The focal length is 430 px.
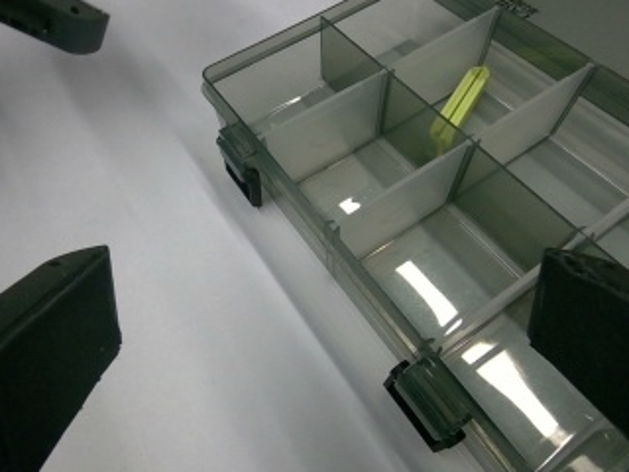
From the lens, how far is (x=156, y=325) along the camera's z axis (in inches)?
6.76

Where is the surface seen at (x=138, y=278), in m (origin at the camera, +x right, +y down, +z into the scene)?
(-0.077, 0.019, 0.182)

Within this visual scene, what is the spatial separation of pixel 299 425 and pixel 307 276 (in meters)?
0.058

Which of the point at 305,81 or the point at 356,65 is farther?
the point at 305,81

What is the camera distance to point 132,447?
5.90 inches

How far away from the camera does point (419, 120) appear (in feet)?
0.587

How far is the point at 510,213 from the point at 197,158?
14.5 centimetres

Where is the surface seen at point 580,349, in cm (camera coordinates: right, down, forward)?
(4.8, 2.0, 8.0)

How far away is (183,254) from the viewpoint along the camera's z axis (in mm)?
187

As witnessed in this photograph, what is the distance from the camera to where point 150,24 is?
0.886 ft

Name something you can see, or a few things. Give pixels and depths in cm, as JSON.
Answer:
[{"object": "latch", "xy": [425, 400], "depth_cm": 12.5}]

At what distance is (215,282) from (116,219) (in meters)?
0.061

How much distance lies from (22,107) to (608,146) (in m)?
0.305

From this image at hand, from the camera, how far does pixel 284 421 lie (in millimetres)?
153

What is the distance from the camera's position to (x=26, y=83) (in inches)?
9.67

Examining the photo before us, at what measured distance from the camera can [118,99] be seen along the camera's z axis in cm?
23.7

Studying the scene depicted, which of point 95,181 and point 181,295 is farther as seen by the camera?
point 95,181

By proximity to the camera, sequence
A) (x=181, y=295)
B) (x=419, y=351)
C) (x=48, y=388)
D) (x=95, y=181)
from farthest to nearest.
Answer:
(x=95, y=181) → (x=181, y=295) → (x=419, y=351) → (x=48, y=388)
